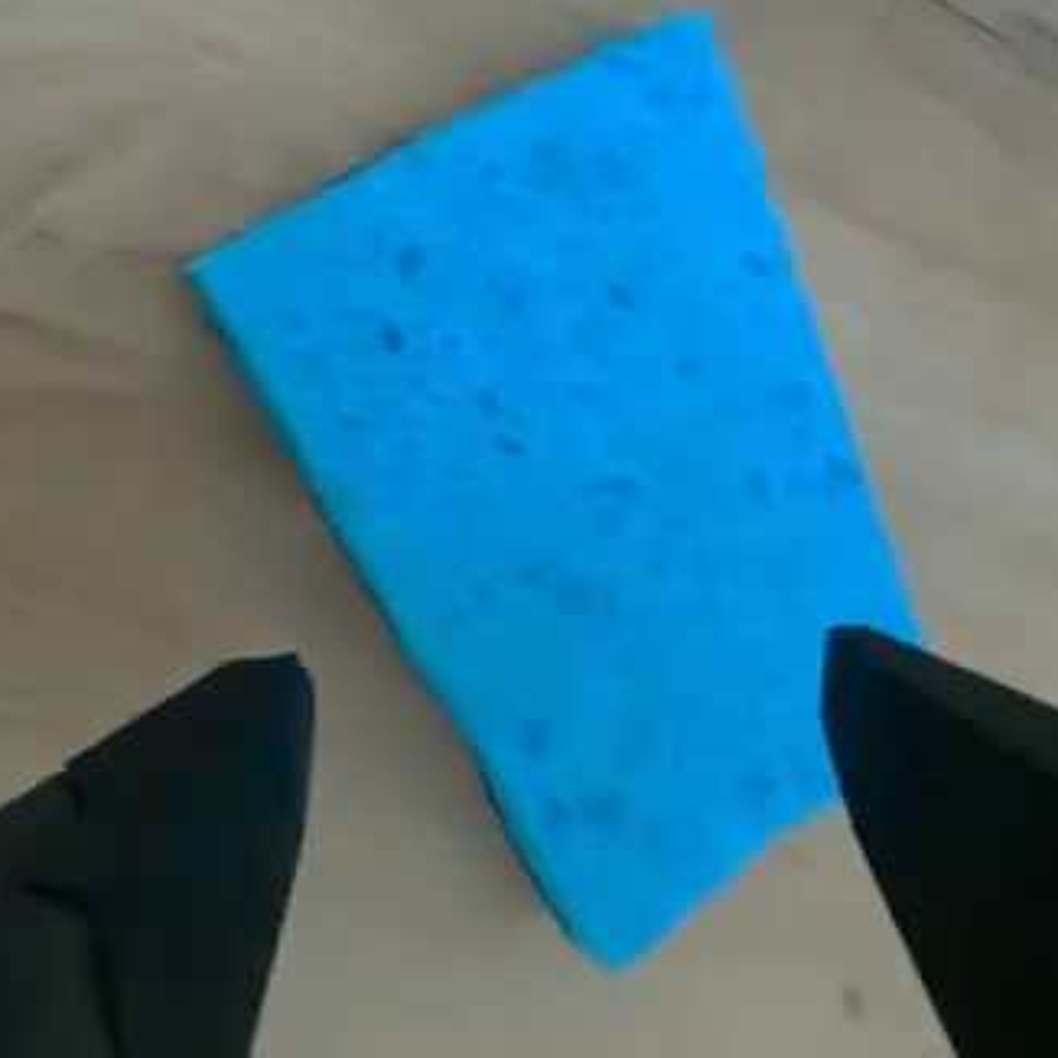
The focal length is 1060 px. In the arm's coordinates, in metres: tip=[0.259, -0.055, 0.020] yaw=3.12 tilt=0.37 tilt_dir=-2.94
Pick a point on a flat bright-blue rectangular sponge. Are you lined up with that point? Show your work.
Flat bright-blue rectangular sponge: at (558, 450)
Spot straight below the gripper: (496, 608)
Error right in the picture ≈ 0.009 m
Error up in the picture ≈ 0.019 m
Picture right, in the arm's axes = (cos(yaw), sin(yaw)) = (cos(3.12), sin(3.12)) = (-1.000, 0.022)
Picture up, in the arm's axes = (-sin(yaw), cos(yaw)) = (-0.022, -1.000)
Move = error right × picture right + error up × picture up = 0.009 × (-1.000, 0.022) + 0.019 × (-0.022, -1.000) = (-0.009, -0.019) m
Target = tip + move = (0.259, -0.055) + (-0.009, -0.019) = (0.250, -0.074) m
Distance to move = √((-0.009)² + (-0.019)²) = 0.021 m
Lined up (within 0.02 m)? 0.021 ≥ 0.02, so no
